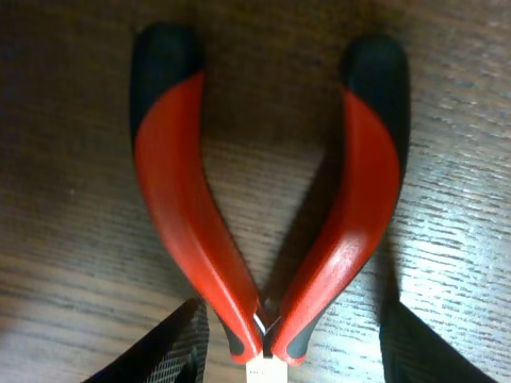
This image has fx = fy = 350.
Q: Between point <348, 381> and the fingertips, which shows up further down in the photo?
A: point <348, 381>
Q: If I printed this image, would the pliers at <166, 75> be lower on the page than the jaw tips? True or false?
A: false
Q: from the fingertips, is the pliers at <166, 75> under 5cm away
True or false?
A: false
